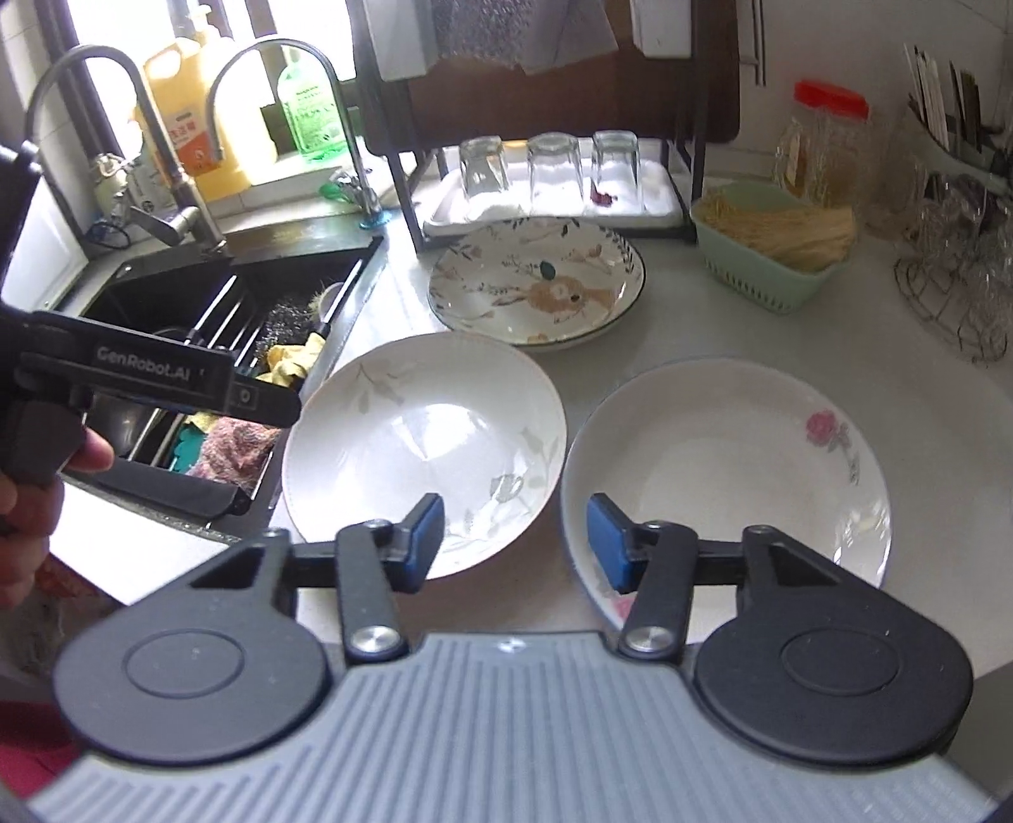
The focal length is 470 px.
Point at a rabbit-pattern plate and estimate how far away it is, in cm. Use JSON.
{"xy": [539, 285], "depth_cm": 40.6}
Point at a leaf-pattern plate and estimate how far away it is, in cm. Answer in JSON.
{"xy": [425, 437], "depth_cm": 32.4}
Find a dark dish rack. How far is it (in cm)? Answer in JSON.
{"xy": [699, 116], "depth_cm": 33.5}
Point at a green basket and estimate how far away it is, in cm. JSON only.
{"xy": [773, 254], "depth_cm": 33.7}
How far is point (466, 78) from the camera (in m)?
0.401
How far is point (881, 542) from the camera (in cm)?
19.5
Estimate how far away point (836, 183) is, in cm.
34.3
